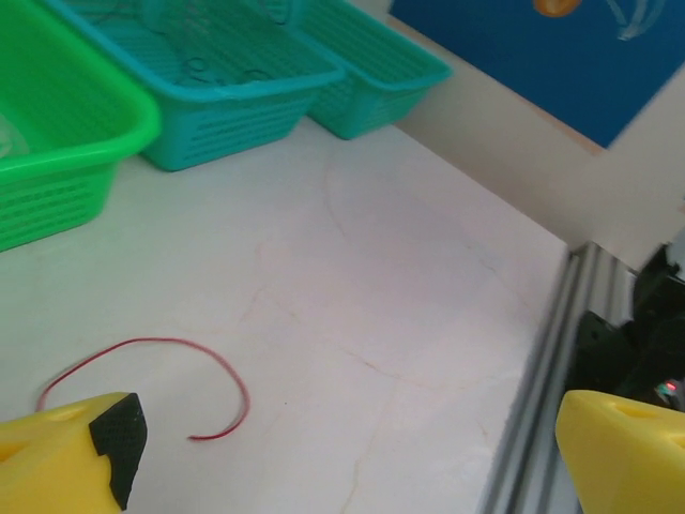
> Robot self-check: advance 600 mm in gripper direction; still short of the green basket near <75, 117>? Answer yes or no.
no
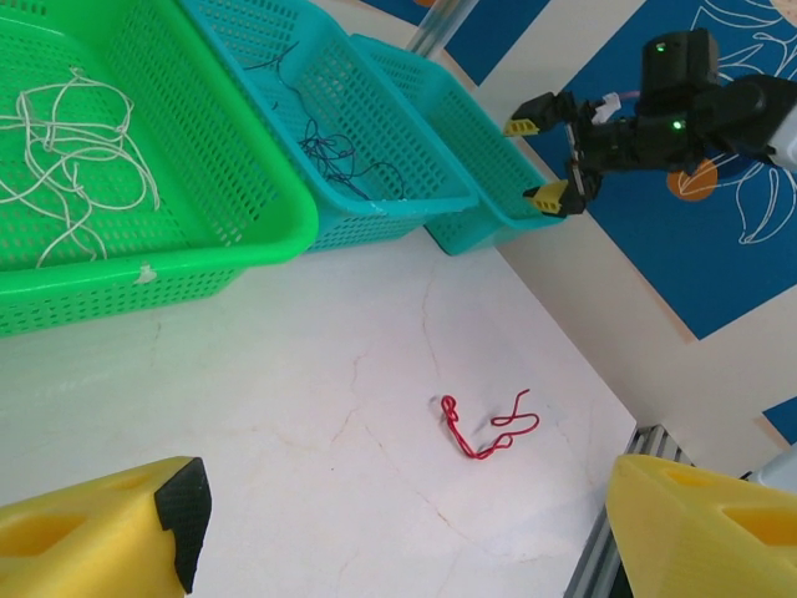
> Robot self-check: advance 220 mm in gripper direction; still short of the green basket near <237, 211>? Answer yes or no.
yes
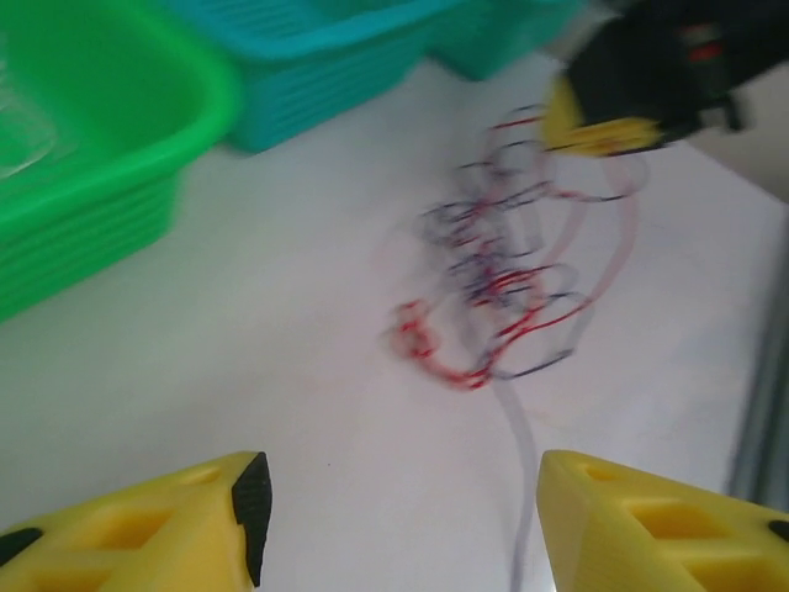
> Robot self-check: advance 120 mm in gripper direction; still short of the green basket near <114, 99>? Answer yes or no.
yes
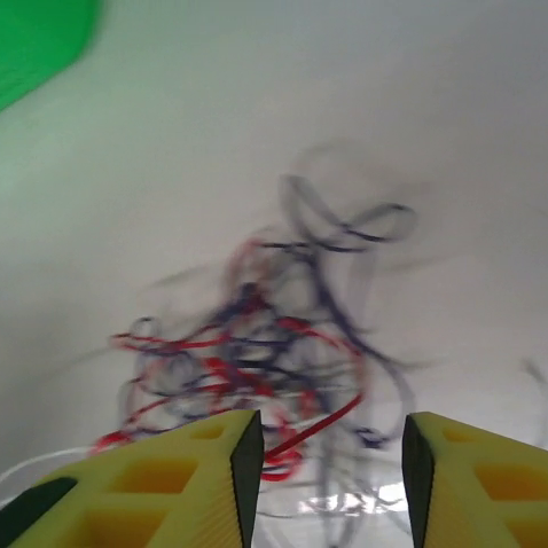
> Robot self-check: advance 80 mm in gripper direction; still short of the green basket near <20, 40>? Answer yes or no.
yes
